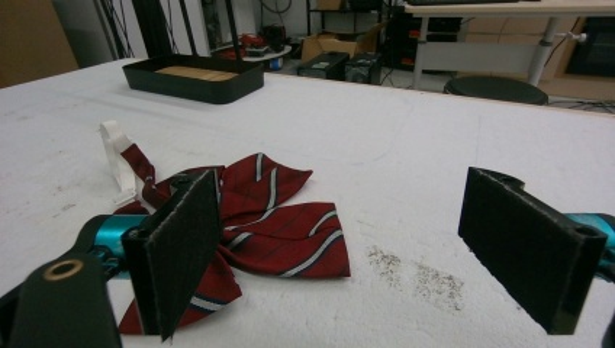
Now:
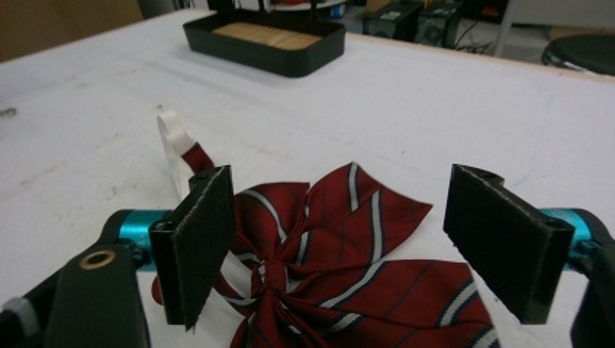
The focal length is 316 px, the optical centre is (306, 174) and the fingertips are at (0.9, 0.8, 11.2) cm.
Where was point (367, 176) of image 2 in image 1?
[269, 160]
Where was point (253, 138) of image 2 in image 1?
[183, 146]
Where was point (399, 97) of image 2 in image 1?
[303, 113]
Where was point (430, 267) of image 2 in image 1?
[307, 207]
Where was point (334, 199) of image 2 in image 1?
[244, 175]
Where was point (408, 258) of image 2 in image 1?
[294, 204]
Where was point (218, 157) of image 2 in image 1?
[153, 160]
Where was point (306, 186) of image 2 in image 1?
[222, 167]
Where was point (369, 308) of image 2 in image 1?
[260, 230]
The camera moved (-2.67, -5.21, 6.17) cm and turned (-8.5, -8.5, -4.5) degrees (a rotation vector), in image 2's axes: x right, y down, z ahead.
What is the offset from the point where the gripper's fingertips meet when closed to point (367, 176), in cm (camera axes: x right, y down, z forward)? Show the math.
Same point in image 1: (269, 160)
Lens distortion: small
With the camera's turn undone = (269, 160) rotated by (8.5, 8.5, 4.5) degrees = (319, 111)
Disparity in y = 111 - 176 = -65 px
Pixels from centre = 111 - 174 = -63 px
Depth = (focal length × move down - pixels from centre × move ahead) / disparity = (316 × (-5.21) - (-63) × 6.17) / (-65) = (-1646.36 - (-388.71)) / (-65) = -1257.65 / (-65) = 19.3 cm
Right of the camera = (x - centre x) × depth / focal length = (367 - 306) × 19.3 / 316 = 3.7 cm
Down from the camera = (y - centre y) × depth / focal length = (176 - 174) × 19.3 / 316 = 0.1 cm
From the fingertips = (right, down, depth) - fingertips = (3.7, 0.1, 19.3) - (0.9, 0.8, 11.2) = (2.8, -0.7, 8.1) cm
Between the fingers? no
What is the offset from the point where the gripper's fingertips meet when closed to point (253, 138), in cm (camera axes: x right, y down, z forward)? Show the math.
Same point in image 1: (183, 146)
Lens distortion: small
With the camera's turn undone = (183, 146) rotated by (8.5, 8.5, 4.5) degrees = (236, 92)
Disparity in y = 92 - 138 = -46 px
Pixels from centre = 92 - 174 = -82 px
Depth = (focal length × move down - pixels from centre × move ahead) / disparity = (316 × (-5.21) - (-82) × 6.17) / (-46) = (-1646.36 - (-505.94)) / (-46) = -1140.42 / (-46) = 24.8 cm
Right of the camera = (x - centre x) × depth / focal length = (253 - 306) × 24.8 / 316 = -4.2 cm
Down from the camera = (y - centre y) × depth / focal length = (138 - 174) × 24.8 / 316 = -2.8 cm
From the fingertips = (right, down, depth) - fingertips = (-4.2, -2.8, 24.8) - (0.9, 0.8, 11.2) = (-5.1, -3.6, 13.6) cm
Between the fingers? no
